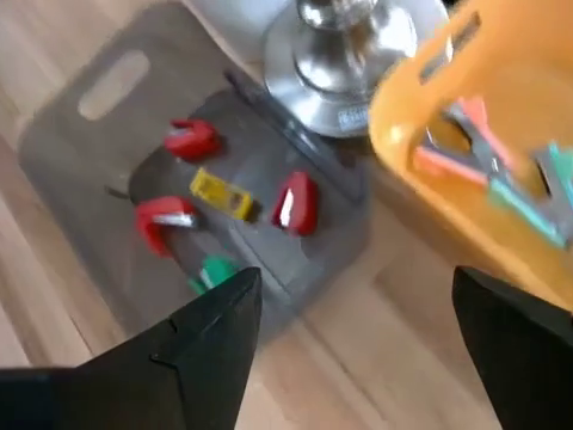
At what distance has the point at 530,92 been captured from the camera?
0.226 m

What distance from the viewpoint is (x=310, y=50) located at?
240 millimetres

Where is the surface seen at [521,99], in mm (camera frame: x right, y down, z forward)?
(147, -72, 227)

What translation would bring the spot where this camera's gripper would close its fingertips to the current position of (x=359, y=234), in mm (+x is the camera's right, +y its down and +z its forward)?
(26, -6, 142)

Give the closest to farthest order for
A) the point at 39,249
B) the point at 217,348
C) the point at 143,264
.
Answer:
the point at 217,348, the point at 143,264, the point at 39,249

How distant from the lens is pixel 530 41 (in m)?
0.211

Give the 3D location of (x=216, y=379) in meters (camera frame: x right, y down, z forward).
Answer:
(-0.013, 0.031, 0.075)

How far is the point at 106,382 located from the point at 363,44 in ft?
0.731

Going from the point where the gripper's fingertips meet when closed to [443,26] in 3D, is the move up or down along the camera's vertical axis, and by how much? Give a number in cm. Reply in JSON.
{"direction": "up", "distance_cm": 11.0}

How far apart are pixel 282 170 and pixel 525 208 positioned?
16.0 centimetres

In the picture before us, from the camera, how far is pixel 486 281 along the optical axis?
0.290 ft

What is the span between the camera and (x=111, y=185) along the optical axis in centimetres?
30.9

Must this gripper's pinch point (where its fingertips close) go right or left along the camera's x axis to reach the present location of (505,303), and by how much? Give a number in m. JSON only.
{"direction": "right", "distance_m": 0.023}

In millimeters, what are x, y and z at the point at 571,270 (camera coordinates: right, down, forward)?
(160, 31, 200)

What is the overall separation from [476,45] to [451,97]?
31 millimetres

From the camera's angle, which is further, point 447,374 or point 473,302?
point 447,374

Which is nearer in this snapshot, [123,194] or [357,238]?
[357,238]

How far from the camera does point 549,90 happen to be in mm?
222

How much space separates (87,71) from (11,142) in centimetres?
18.4

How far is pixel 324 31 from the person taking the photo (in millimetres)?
215

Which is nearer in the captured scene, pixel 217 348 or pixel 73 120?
pixel 217 348

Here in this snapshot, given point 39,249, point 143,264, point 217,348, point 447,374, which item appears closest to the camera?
point 217,348

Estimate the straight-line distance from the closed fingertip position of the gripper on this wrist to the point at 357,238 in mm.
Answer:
144

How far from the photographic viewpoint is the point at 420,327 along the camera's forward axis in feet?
0.730

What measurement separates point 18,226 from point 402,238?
1.055 ft

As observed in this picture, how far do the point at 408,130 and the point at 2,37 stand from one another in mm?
443

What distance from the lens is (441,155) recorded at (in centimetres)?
22.5
